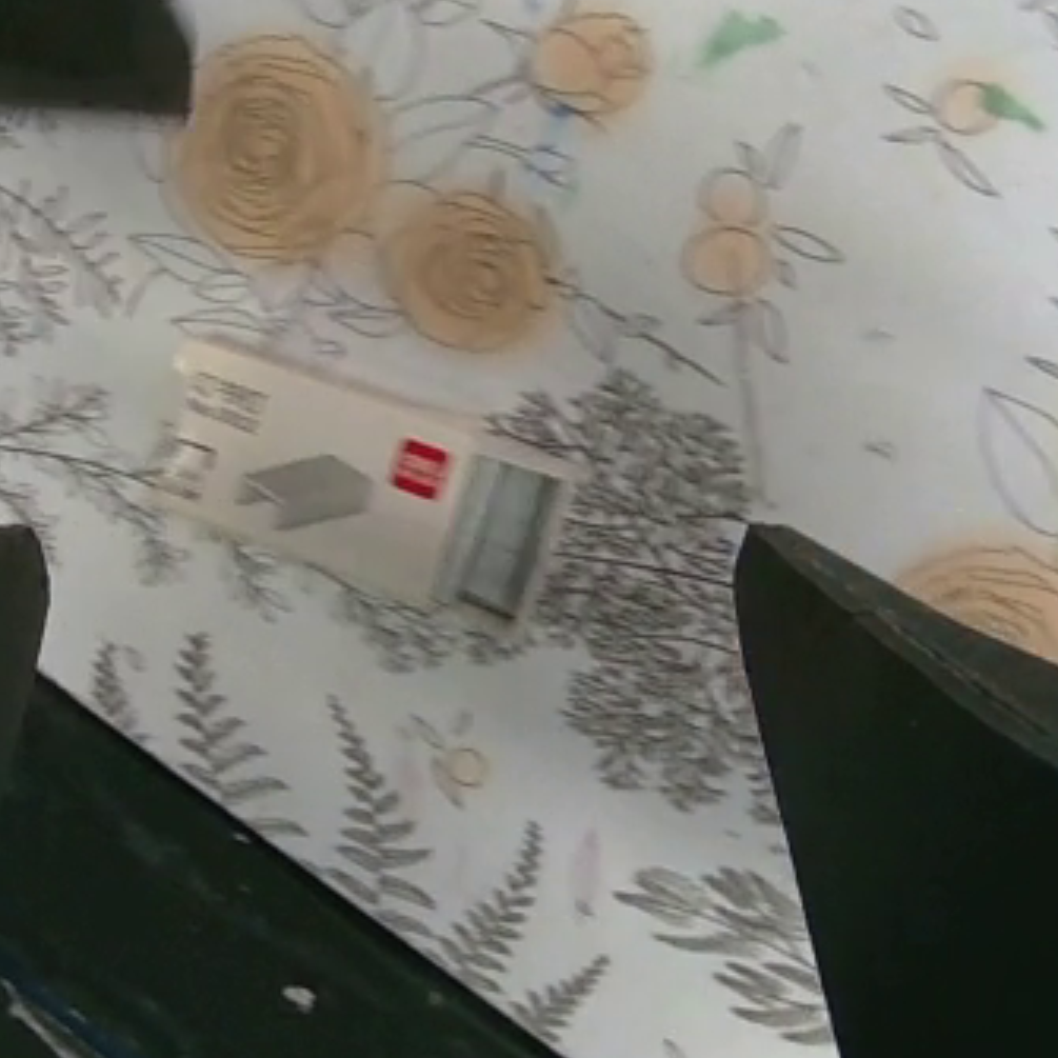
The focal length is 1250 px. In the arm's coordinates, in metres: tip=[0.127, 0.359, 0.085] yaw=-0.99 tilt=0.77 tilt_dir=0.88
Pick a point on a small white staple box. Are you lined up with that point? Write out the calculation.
Small white staple box: at (402, 497)
Spot straight below the gripper: (505, 452)
Error right in the picture ≈ -0.018 m
Error up in the picture ≈ -0.010 m
Picture right, in the arm's axes = (cos(yaw), sin(yaw)) = (cos(-0.99), sin(-0.99)) = (0.549, -0.836)
Picture up, in the arm's axes = (-sin(yaw), cos(yaw)) = (0.836, 0.549)
Move = error right * picture right + error up * picture up = -0.018 * (0.549, -0.836) + (-0.010) * (0.836, 0.549) = (-0.018, 0.010) m
Goal = tip + move = (0.127, 0.359) + (-0.018, 0.010) = (0.109, 0.369) m
Distance to move = sqrt((-0.018)^2 + 0.010^2) = 0.021 m
Lined up (within 0.02 m)? 0.021 >= 0.02, so no
